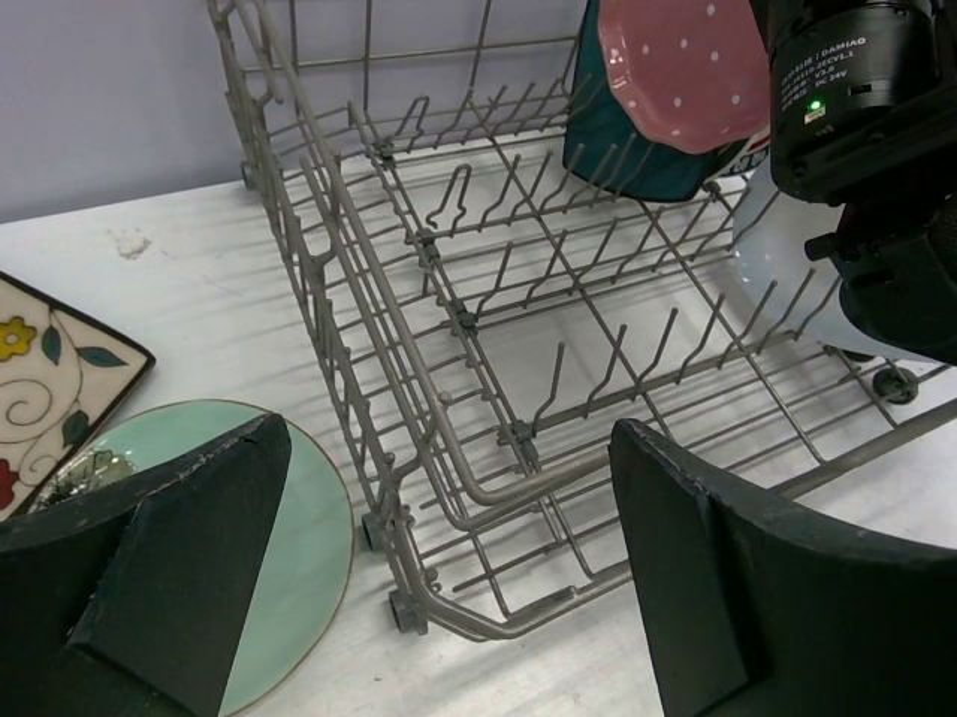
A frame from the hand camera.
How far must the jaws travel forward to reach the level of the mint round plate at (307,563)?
55 mm
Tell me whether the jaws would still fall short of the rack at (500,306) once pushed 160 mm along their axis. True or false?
true
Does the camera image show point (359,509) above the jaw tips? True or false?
false
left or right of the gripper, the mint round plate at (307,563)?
left
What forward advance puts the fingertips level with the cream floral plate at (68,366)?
175 mm
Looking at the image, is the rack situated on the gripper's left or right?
right
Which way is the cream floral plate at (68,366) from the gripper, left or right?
left
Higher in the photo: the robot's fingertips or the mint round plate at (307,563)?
the robot's fingertips
